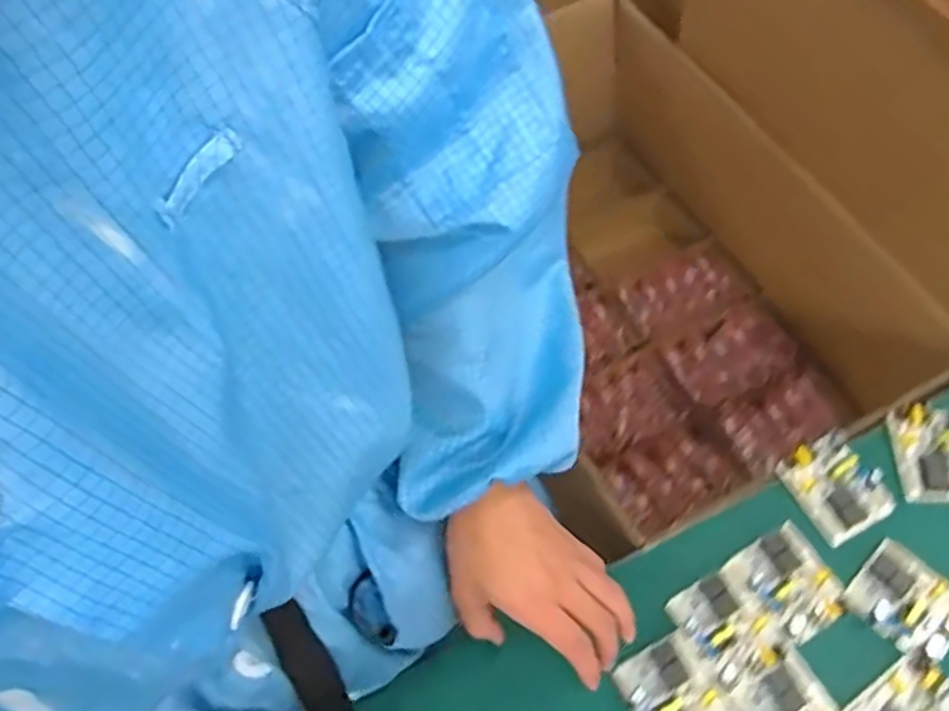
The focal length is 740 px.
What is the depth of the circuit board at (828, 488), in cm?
62.4
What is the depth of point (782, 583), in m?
0.572
